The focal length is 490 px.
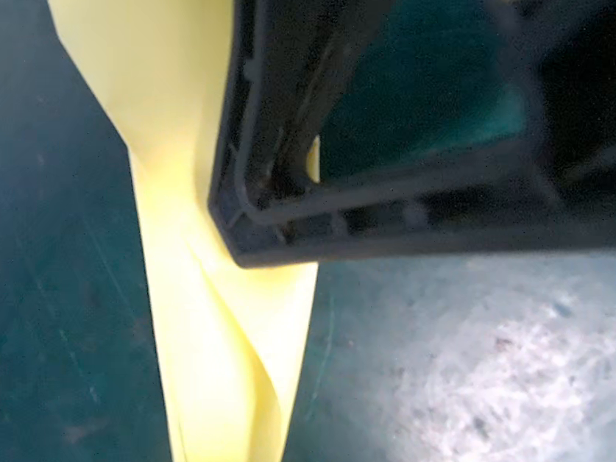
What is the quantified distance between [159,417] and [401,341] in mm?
52

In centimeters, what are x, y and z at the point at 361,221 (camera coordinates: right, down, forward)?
(0.7, -0.1, 6.8)

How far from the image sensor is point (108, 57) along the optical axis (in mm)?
100

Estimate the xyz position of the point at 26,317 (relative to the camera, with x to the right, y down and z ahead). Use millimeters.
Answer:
(-62, 18, 102)

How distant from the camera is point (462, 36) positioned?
102mm

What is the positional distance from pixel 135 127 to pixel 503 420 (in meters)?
0.091

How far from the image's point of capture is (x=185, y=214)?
96mm

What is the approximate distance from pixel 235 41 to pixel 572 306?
79 mm

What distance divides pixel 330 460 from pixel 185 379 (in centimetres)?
3.3

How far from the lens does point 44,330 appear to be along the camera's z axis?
0.102 meters

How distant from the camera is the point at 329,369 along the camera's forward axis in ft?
0.336

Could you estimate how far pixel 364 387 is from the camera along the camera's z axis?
103mm

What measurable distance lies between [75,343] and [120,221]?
0.086ft

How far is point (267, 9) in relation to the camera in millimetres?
60

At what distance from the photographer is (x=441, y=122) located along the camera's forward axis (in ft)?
0.335

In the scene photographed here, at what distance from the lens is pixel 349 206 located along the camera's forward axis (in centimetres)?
6.8

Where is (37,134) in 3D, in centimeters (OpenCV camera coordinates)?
(-6.0, -2.0, 10.1)
